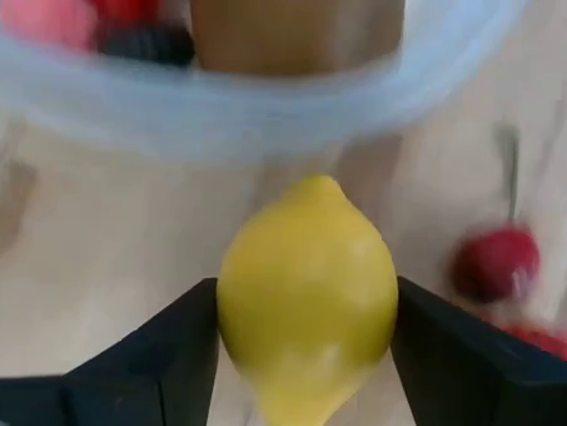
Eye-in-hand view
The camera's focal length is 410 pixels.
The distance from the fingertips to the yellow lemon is 2.9 cm.
